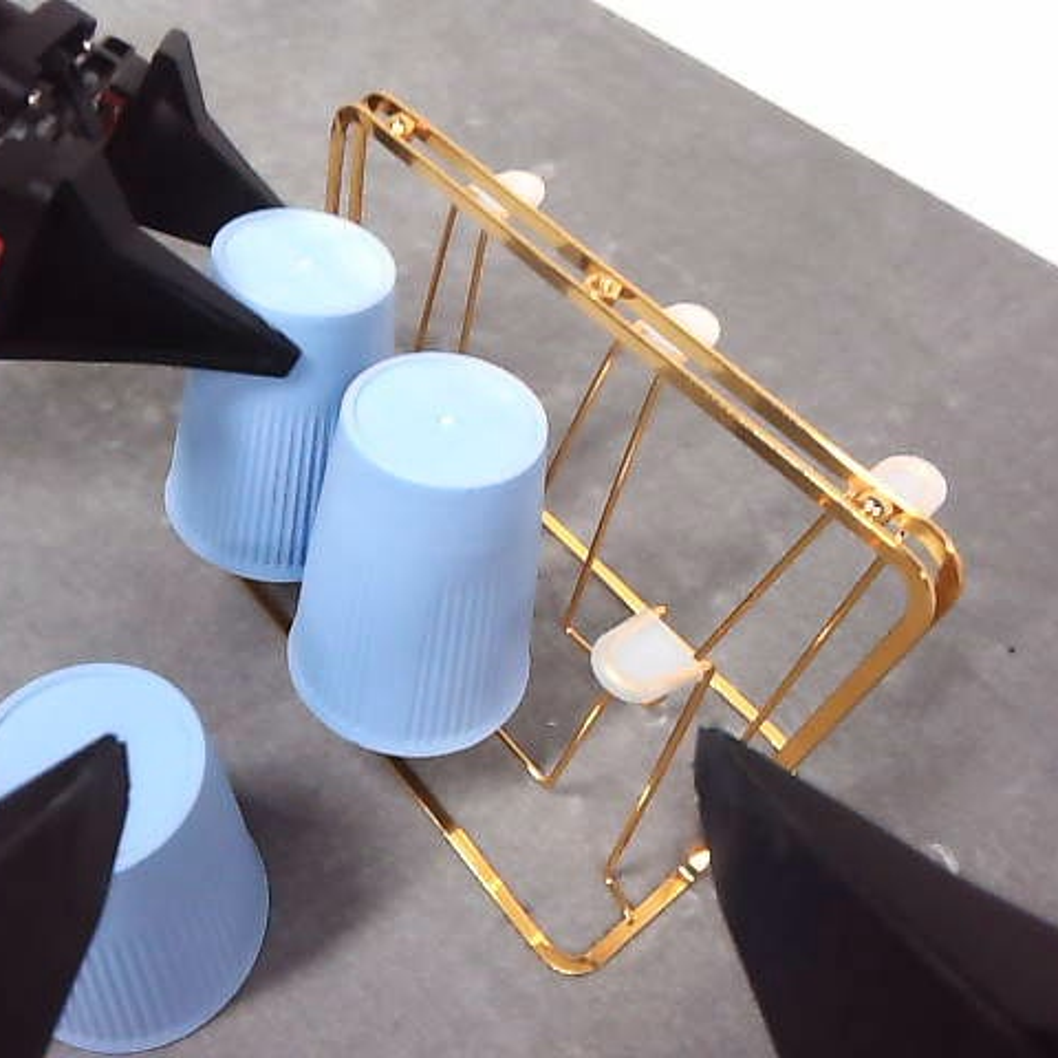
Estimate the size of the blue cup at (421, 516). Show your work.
Real span ≈ 12.6 cm
Edge pixels: (400, 755), (436, 353)
Apparent span = √((436 − 400)² + (755 − 353)²) = 404 px
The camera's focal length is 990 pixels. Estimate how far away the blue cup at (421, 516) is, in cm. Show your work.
Depth = focal length × real span ÷ apparent span = 990 × 12.6 ÷ 404 = 30.9 cm
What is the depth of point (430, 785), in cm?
35.8
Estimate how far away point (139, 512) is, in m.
0.42
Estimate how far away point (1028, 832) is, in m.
0.37
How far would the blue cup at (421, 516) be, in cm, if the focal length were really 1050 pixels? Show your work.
Depth = focal length × real span ÷ apparent span = 1050 × 12.6 ÷ 404 = 32.7 cm
